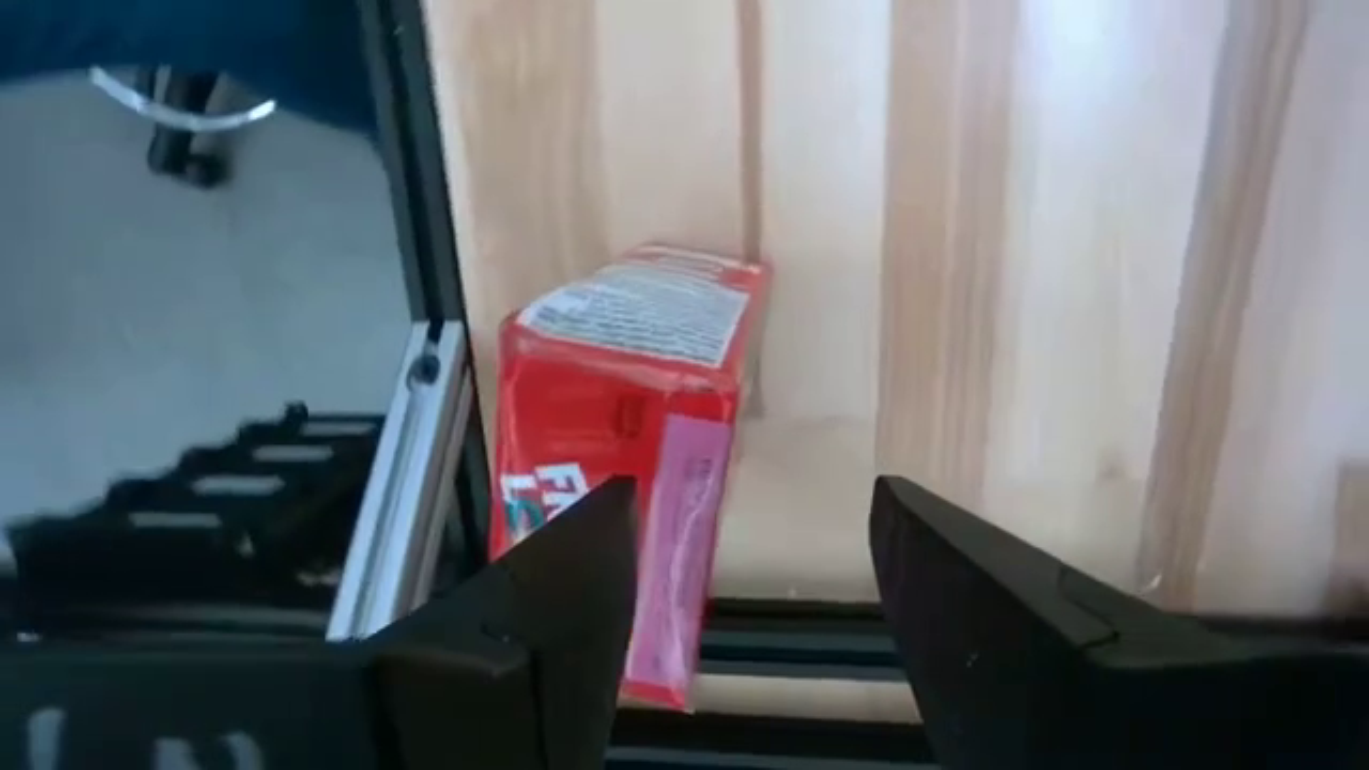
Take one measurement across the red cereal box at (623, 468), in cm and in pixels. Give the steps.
Actual size ≈ 4.1 cm
Edges: (497, 446), (724, 487)
Size in pixels = √((724 - 497)² + (487 - 446)²) = 231 px
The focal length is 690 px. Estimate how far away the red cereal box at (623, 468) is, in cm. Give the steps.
Depth = focal length × actual size / size in pixels = 690 × 4.1 / 231 = 12.2 cm
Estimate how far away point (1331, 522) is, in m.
0.209
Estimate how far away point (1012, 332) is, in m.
0.205
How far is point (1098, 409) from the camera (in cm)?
20.8
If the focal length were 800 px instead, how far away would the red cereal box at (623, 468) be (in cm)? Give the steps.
Depth = focal length × actual size / size in pixels = 800 × 4.1 / 231 = 14.2 cm
